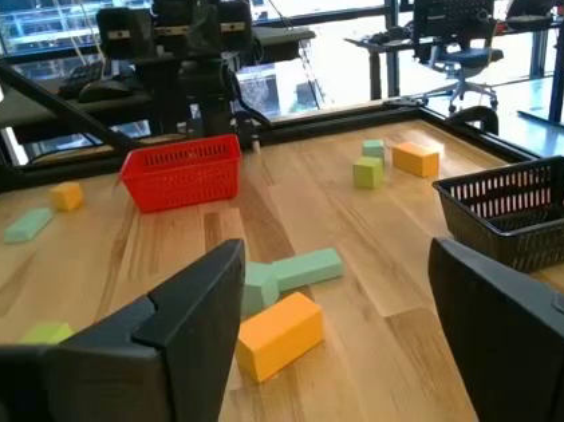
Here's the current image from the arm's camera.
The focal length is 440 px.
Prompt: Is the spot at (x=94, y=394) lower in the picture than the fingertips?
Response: yes

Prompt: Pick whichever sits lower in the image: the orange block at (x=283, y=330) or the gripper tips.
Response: the orange block at (x=283, y=330)

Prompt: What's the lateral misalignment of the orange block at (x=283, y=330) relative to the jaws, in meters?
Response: 0.024 m left

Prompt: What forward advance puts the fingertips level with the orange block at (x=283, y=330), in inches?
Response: 5.8 in

